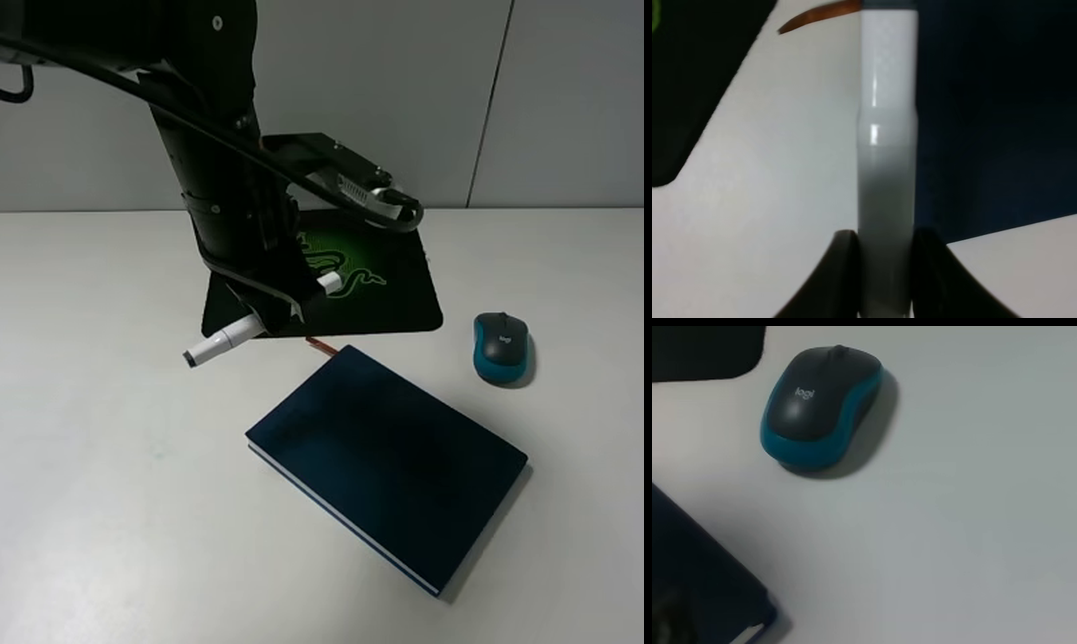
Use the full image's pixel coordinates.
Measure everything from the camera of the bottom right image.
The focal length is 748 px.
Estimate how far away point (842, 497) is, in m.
0.435
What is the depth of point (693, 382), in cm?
49.2
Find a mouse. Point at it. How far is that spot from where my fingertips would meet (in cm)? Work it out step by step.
Where the fingertips would meet: at (982, 639), depth: about 12.0 cm
Mouse: at (822, 407), depth: about 43.0 cm
Forward = object depth - fingertip depth = 43.0 - 12.0 = 31.0 cm
Right of the fingertips: about -8.0 cm
Down from the fingertips: about -5.3 cm
Straight-line distance = sqrt(forward^2 + right^2 + down^2) = sqrt(31.0^2 + (-8.0)^2 + (-5.3)^2) = 32.5 cm
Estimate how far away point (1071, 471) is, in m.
0.434
